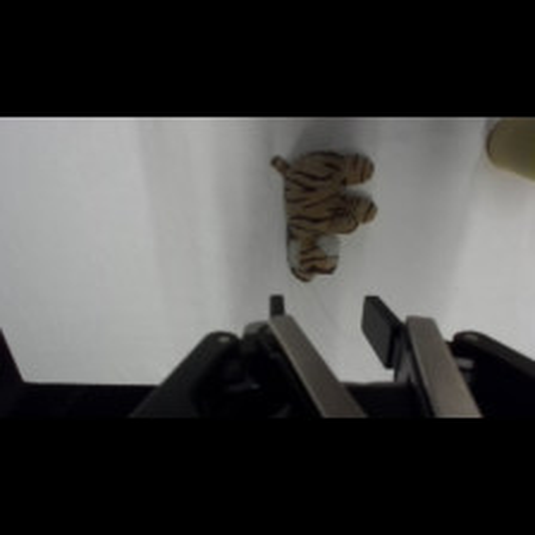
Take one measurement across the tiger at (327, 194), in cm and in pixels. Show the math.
Real span ≈ 11.1 cm
Edge pixels: (320, 151), (339, 262)
Span in pixels = √((339 - 320)² + (262 - 151)²) = 113 px
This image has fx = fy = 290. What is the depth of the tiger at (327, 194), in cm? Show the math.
Distance = focal length × real span / span in pixels = 290 × 11.1 / 113 = 28.5 cm
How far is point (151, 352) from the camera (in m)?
0.430
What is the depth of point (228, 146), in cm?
31.3
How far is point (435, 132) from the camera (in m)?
0.294
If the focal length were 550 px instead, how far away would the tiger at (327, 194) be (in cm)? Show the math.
Distance = focal length × real span / span in pixels = 550 × 11.1 / 113 = 54.0 cm
